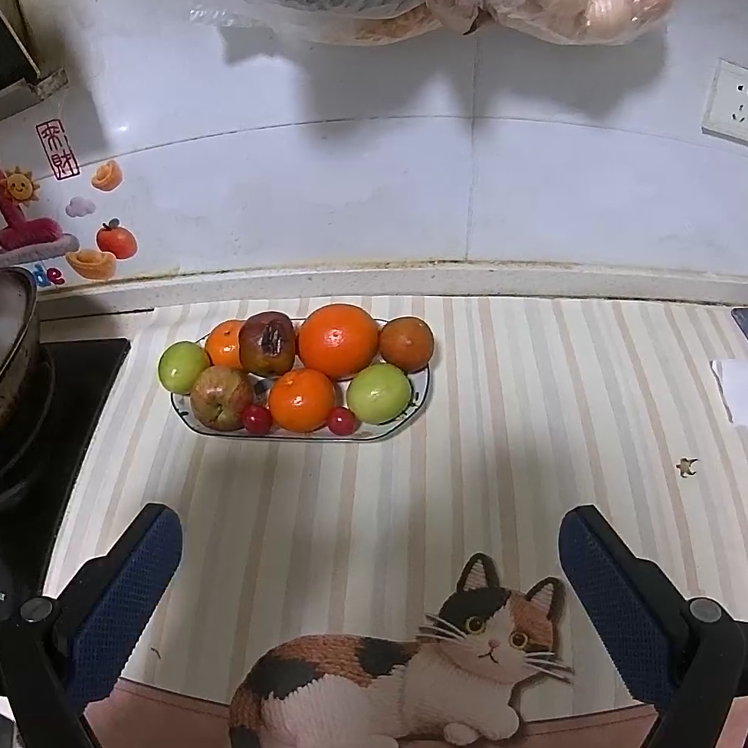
Could you estimate the x, y, z coordinates of the fruits relative to the camera? I'd like them in m, and the axes are x right, y down, z forward. Answer: (-0.068, -0.006, 0.470)
